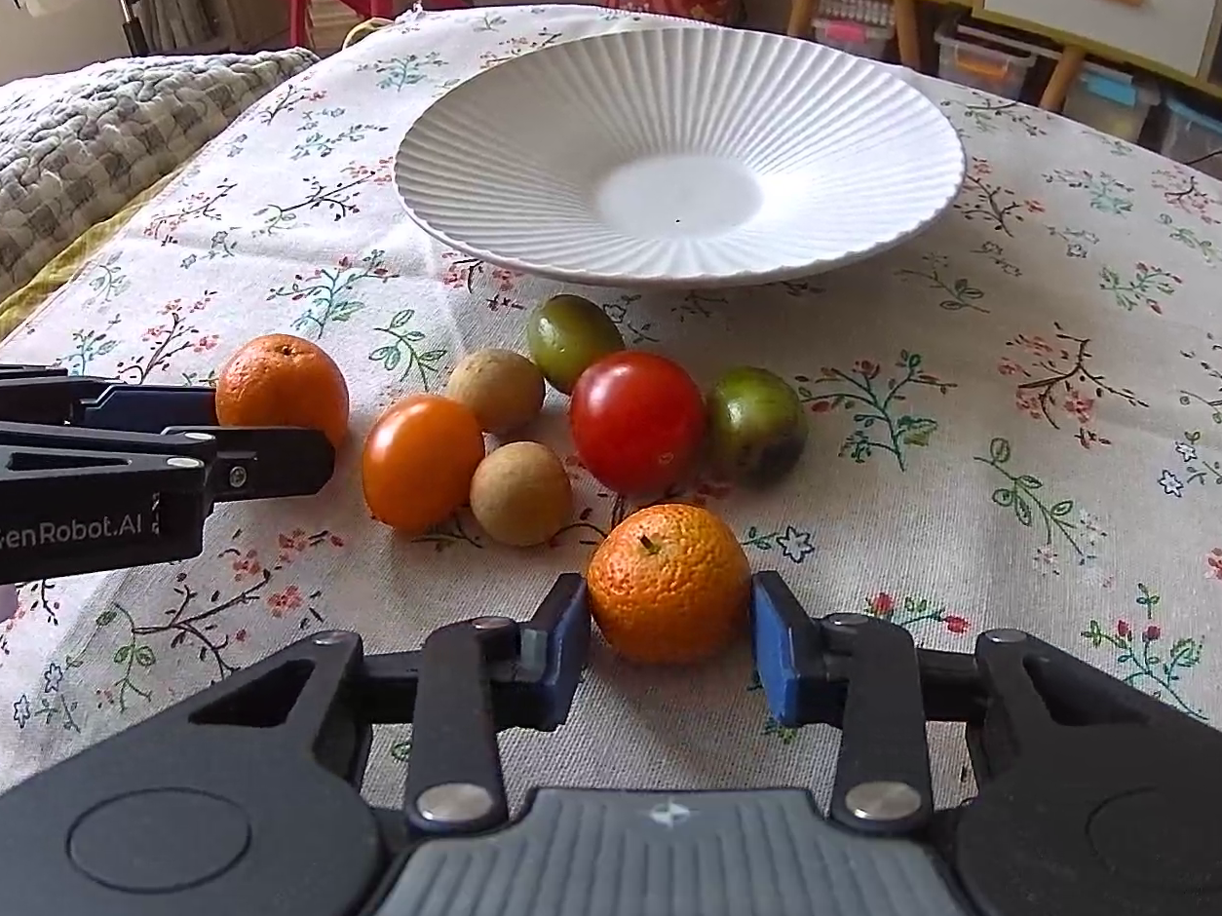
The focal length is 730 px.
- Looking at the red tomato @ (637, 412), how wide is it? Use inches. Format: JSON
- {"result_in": 1.3}
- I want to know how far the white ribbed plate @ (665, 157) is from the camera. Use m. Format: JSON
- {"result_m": 0.298}
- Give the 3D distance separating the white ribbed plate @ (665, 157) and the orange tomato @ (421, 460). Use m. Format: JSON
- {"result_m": 0.184}
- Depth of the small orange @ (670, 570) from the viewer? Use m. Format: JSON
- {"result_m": 0.146}
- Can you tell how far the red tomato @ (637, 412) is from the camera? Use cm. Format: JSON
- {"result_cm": 17.6}
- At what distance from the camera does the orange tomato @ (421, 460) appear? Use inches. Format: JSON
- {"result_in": 6.9}
